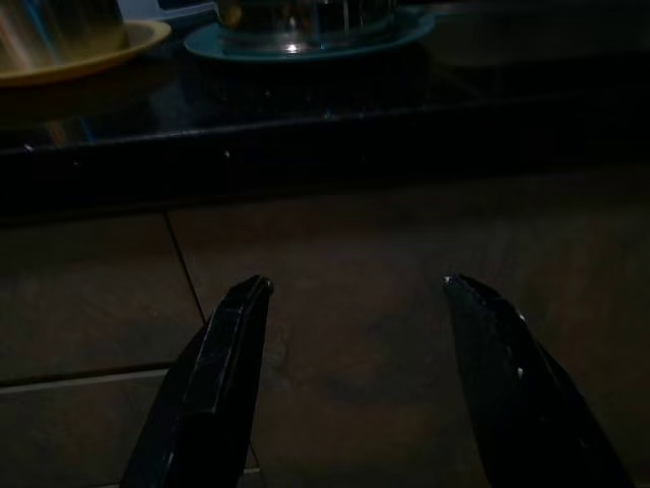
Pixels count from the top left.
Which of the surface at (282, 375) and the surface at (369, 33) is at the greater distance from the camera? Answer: surface at (282, 375)
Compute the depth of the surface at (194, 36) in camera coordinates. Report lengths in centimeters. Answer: 38.6
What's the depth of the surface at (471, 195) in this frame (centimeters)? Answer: 29.2
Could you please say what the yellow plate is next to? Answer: The teal plate
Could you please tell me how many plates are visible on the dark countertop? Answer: Two plates
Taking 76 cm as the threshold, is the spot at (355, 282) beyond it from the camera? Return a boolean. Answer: false
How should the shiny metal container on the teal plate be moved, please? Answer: Grip it firmly and keep it upright
